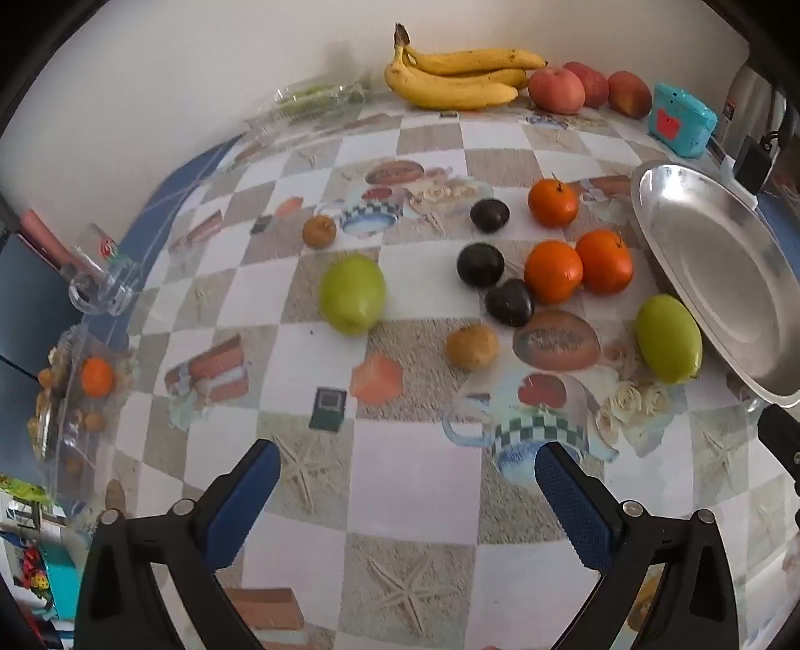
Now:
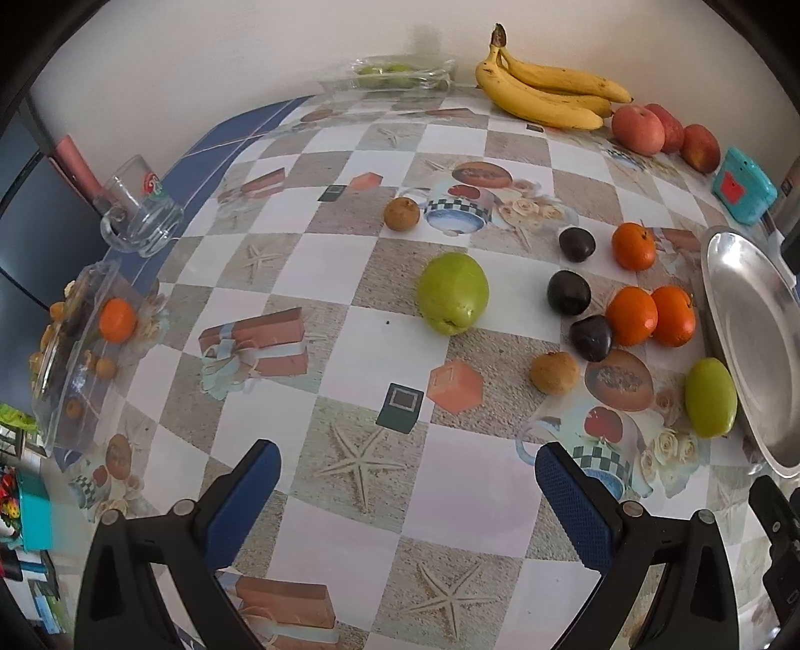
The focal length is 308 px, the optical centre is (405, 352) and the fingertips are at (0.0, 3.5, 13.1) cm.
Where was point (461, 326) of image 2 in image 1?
[362, 323]
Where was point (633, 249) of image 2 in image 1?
[549, 205]
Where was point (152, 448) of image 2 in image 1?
[140, 485]
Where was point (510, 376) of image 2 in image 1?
[429, 359]
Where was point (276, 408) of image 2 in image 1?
[228, 429]
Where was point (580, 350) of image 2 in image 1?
[499, 318]
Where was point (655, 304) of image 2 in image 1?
[577, 253]
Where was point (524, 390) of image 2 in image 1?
[446, 371]
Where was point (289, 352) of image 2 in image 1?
[234, 377]
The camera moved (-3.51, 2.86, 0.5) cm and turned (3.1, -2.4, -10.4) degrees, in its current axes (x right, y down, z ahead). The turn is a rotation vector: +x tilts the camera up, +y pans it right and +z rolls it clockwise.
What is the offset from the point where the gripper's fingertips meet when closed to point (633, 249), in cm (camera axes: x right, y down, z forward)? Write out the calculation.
Match in image 1: (549, 205)
Lens distortion: too large to triangulate
Depth by eye ≈ 16.3 cm
Right of the camera ≈ 15.9 cm
Down from the camera ≈ -7.2 cm
From the fingertips = (right, down, depth) − fingertips = (15.9, -7.2, 16.3) − (0.0, 3.5, 13.1) = (15.9, -10.7, 3.2) cm
Between the fingers? no
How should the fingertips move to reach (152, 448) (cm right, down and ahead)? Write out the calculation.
Match in image 1: (140, 485)
Lens distortion: too large to triangulate
Depth by eye ≈ 17.2 cm
Right of the camera ≈ -19.9 cm
Down from the camera ≈ 7.5 cm
From the fingertips = (right, down, depth) − fingertips = (-19.9, 7.5, 17.2) − (0.0, 3.5, 13.1) = (-19.9, 4.0, 4.1) cm
Between the fingers? no
